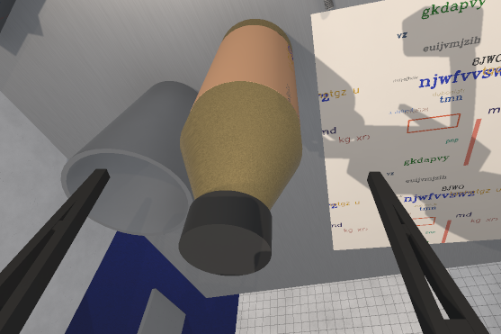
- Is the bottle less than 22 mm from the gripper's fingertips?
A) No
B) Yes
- B)
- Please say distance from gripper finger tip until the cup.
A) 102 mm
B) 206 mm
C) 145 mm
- C)
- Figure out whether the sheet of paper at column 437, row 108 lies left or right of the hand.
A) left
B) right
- B)
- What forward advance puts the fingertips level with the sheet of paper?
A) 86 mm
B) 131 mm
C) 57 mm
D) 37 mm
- B)
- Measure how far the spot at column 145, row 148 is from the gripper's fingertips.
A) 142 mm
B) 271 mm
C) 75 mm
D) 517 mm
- C)
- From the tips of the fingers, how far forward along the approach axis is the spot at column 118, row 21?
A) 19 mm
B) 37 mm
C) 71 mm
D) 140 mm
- D)
